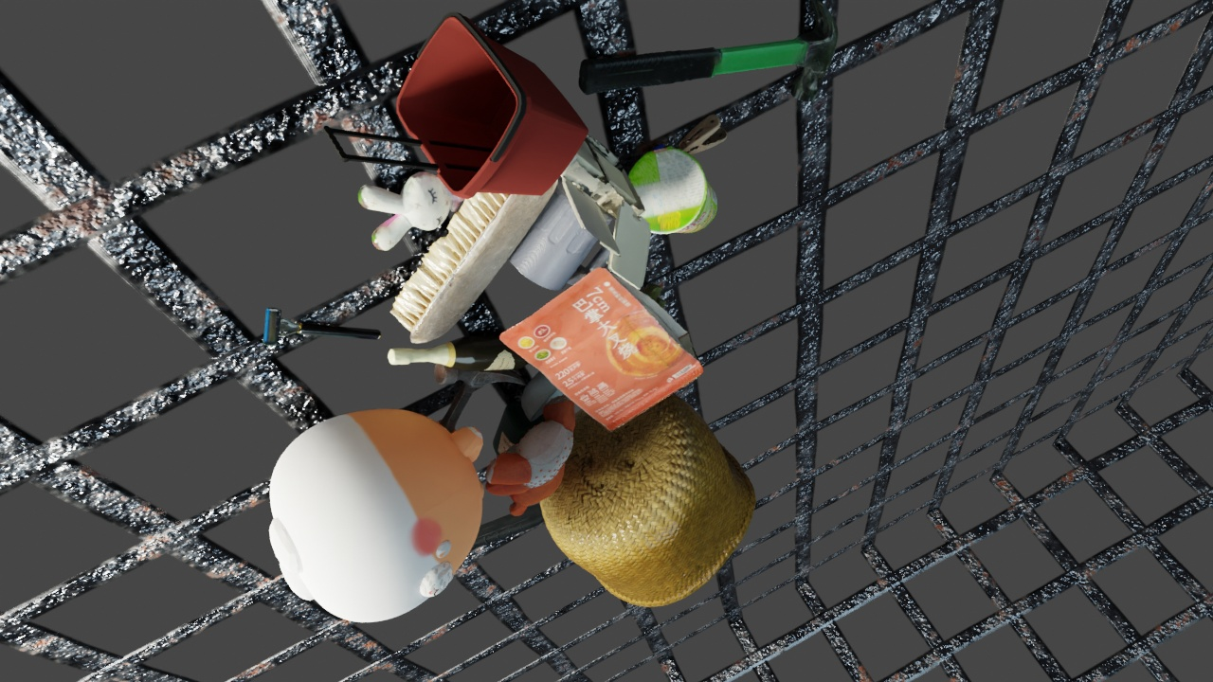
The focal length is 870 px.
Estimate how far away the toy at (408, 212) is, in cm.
90.7
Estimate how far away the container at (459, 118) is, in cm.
77.6
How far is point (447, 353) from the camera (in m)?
1.092
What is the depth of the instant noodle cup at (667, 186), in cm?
103.4
